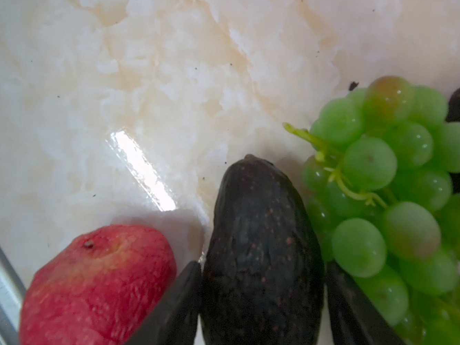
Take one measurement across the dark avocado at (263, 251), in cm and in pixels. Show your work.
Real size ≈ 4.5 cm
Edge pixels: (208, 250), (320, 254)
Size in pixels = √((320 - 208)² + (254 - 250)²) = 112 px
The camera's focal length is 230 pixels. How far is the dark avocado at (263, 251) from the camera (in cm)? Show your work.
Depth = focal length × real size / size in pixels = 230 × 4.5 / 112 = 9.2 cm
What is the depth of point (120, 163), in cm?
13.1
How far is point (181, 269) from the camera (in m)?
0.130
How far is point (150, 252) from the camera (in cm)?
10.0
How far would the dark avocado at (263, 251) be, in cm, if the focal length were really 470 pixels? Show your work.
Depth = focal length × real size / size in pixels = 470 × 4.5 / 112 = 18.9 cm
